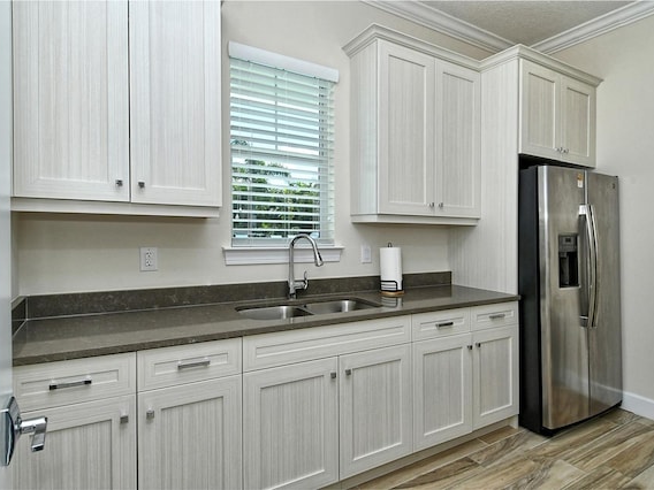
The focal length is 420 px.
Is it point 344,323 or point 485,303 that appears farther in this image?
point 485,303

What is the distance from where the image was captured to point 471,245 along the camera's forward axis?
117 inches

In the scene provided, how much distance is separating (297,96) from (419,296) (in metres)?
1.44

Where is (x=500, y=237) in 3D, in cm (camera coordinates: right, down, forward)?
(116, -5, 275)

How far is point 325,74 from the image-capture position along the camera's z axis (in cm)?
259

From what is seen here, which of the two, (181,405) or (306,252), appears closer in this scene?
(181,405)

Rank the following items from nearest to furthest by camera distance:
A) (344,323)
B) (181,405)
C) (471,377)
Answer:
(181,405) → (344,323) → (471,377)

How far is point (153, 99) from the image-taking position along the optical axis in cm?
180

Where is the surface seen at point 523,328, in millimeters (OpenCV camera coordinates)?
(1263, 537, 2642)

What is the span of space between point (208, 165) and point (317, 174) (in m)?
0.86

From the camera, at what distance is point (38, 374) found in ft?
4.59

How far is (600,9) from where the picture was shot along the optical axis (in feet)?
9.43

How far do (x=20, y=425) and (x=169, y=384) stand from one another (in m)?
0.92

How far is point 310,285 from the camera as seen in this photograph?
256 centimetres

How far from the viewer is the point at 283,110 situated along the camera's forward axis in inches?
98.6

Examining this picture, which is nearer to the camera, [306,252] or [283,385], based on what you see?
[283,385]

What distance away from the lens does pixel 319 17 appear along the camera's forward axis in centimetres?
261

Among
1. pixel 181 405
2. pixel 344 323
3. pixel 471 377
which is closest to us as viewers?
pixel 181 405

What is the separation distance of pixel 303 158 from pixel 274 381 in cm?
137

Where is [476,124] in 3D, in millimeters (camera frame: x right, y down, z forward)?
(1032, -832, 2850)

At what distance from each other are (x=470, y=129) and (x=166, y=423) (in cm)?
249

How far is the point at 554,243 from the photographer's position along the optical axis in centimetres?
252

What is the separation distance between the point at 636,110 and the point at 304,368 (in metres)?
2.88
